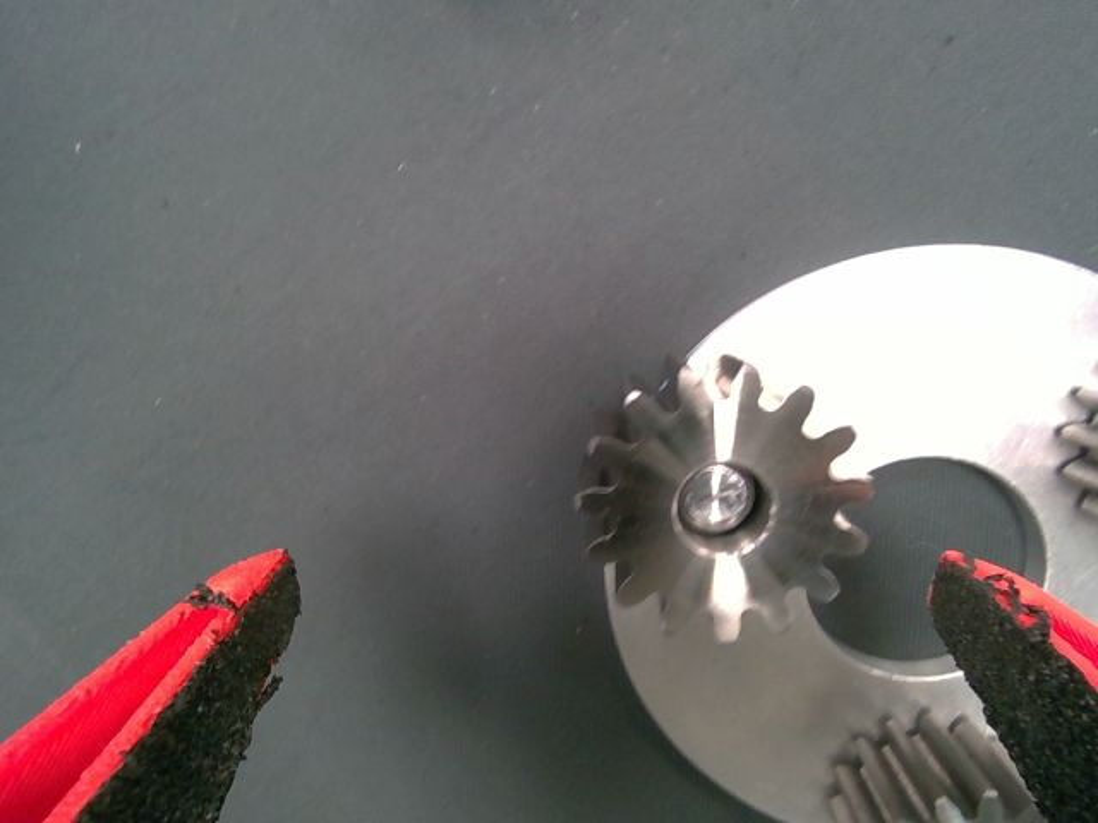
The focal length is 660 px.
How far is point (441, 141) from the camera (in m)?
0.138
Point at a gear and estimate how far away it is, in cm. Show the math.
Location: (711, 498)
Edge pixels: (692, 369), (751, 607)
Size in the image = sqrt((751 - 692)^2 + (607 - 369)^2) = 245 px
Actual size: about 4.1 cm
Distance from the camera = focal length * actual size / size in the image = 660 * 4.1 / 245 = 11.0 cm
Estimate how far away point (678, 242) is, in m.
0.137
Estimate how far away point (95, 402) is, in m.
0.153
